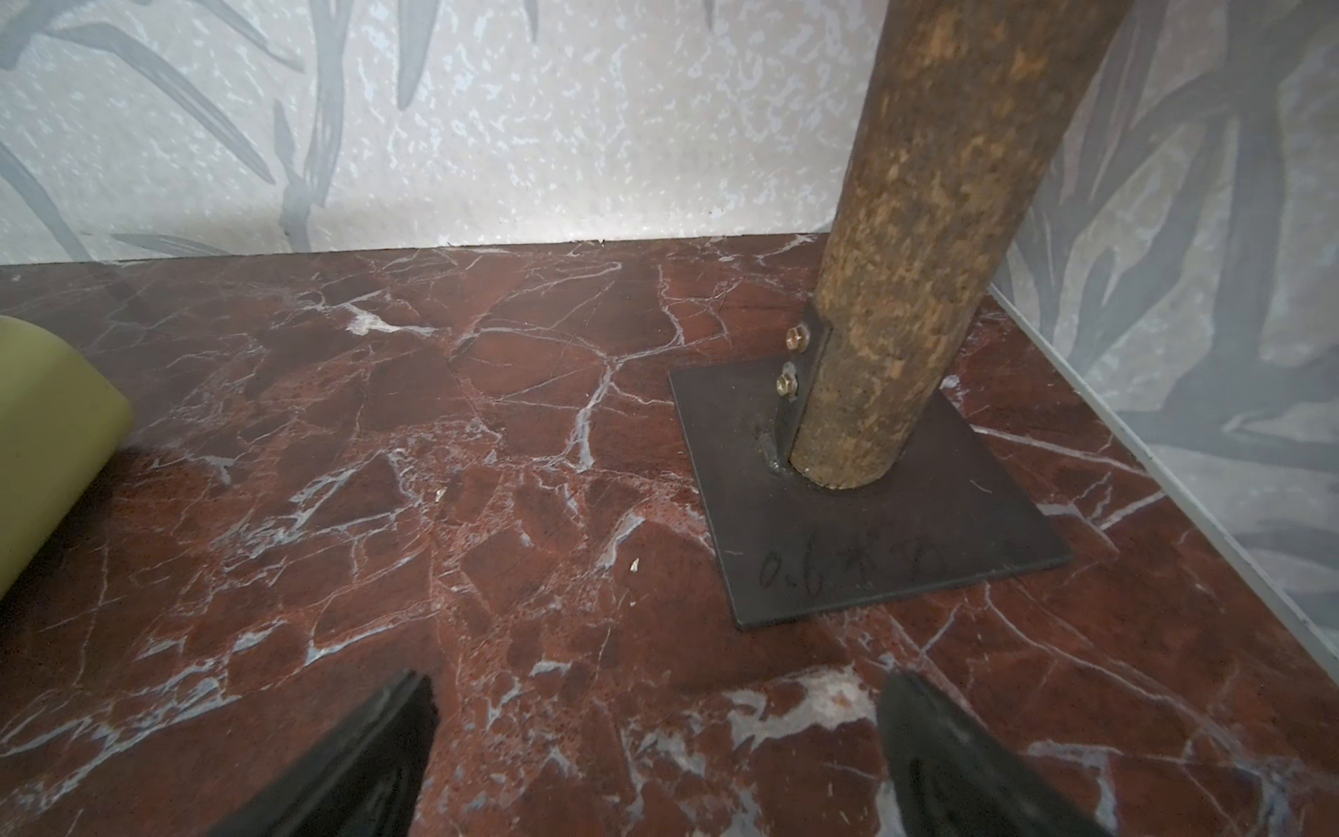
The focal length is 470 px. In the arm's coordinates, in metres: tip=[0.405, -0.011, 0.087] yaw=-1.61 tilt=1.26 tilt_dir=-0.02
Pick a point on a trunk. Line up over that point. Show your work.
Trunk: pixel (927, 253)
Spot straight below the gripper: (668, 783)
Gap right in the image ≈ 0.080 m
Gap up in the image ≈ 0.099 m
Image right, in the arm's axes = (cos(yaw), sin(yaw)) = (cos(-1.61), sin(-1.61)) = (-0.039, -0.999)
Image up, in the arm's axes = (-sin(yaw), cos(yaw)) = (0.999, -0.039)
Move = gap right × image right + gap up × image up = 0.080 × (-0.039, -0.999) + 0.099 × (0.999, -0.039) = (0.096, -0.084) m
New position = tip + move = (0.405, -0.011) + (0.096, -0.084) = (0.501, -0.095) m
Distance to move = √(0.096² + (-0.084)²) = 0.128 m
Lined up already (within 0.02 m)? 0.128 ≥ 0.02, so no
